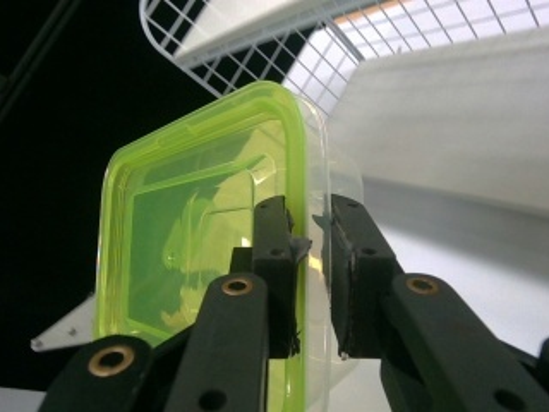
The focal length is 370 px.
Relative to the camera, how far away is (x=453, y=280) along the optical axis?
0.27 m

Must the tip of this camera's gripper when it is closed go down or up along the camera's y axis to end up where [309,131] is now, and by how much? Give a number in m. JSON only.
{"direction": "up", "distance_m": 0.034}

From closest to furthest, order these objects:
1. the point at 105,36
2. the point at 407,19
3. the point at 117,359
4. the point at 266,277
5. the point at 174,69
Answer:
1. the point at 117,359
2. the point at 266,277
3. the point at 407,19
4. the point at 105,36
5. the point at 174,69

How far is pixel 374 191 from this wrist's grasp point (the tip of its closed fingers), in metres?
0.27

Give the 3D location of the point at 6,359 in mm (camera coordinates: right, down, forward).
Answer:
(-826, 473, 1131)

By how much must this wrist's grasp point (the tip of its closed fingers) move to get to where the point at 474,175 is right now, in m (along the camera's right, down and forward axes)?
(0.140, -0.031, 0.163)

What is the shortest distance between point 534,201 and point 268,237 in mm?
224

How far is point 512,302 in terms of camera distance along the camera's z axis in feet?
0.77

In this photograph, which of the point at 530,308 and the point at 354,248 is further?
the point at 530,308

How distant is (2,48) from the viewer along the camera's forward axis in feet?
3.13

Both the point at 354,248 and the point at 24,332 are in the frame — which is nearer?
the point at 354,248

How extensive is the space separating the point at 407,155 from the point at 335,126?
0.12 m

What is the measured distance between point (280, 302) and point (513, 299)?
0.710ft

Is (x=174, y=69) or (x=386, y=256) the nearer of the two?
(x=386, y=256)

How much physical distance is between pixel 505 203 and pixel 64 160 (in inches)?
44.58

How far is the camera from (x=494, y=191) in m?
0.26

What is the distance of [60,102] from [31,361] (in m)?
0.81

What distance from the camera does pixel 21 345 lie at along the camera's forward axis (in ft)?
3.75

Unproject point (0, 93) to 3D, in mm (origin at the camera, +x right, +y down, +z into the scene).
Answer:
(-711, -292, 957)

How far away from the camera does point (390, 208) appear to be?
34.0 centimetres

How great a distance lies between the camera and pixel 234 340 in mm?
60

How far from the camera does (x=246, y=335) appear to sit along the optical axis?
0.200ft

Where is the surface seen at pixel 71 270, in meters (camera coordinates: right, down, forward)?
(-0.638, 0.202, 1.160)

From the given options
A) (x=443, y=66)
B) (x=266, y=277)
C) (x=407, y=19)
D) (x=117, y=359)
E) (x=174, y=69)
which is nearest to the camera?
(x=117, y=359)

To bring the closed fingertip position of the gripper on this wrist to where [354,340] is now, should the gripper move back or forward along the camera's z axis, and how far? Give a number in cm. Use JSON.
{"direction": "back", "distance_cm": 2.9}

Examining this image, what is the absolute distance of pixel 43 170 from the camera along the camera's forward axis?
41.52 inches

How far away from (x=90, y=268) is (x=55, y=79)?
574 millimetres
